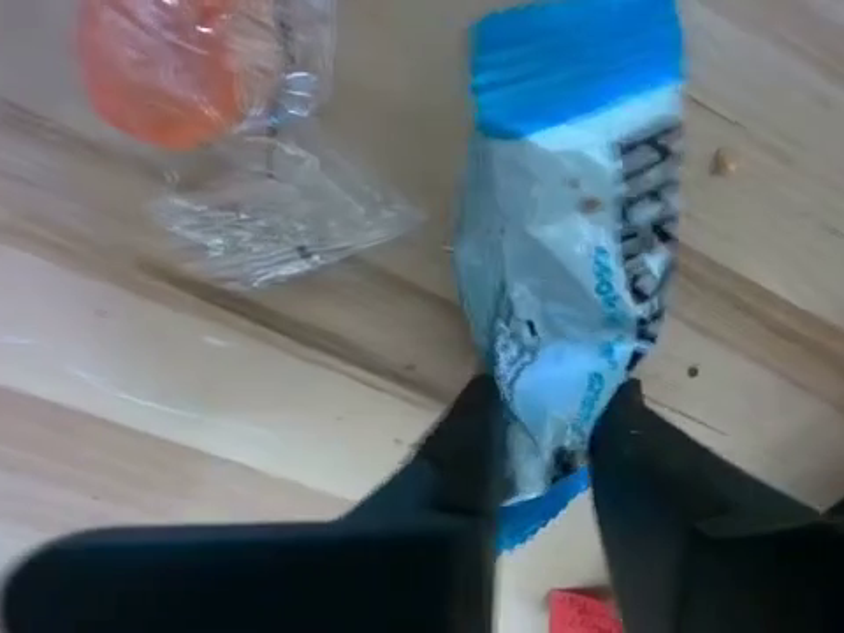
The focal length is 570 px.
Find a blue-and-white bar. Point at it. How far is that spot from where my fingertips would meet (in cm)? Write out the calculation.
Where the fingertips would meet: at (561, 410), depth ≈ 10.9 cm
Blue-and-white bar: at (561, 264), depth ≈ 7.6 cm
Ahead = object depth − fingertip depth = 7.6 − 10.9 = -3.3 cm
Right of the fingertips ≈ -0.3 cm
Down from the fingertips ≈ -2.5 cm
Straight-line distance = √(ahead² + right² + down²) = √((-3.3)² + (-0.3)² + (-2.5)²) = 4.2 cm
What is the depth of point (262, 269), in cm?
8.8
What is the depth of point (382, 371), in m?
0.100
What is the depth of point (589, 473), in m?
0.096
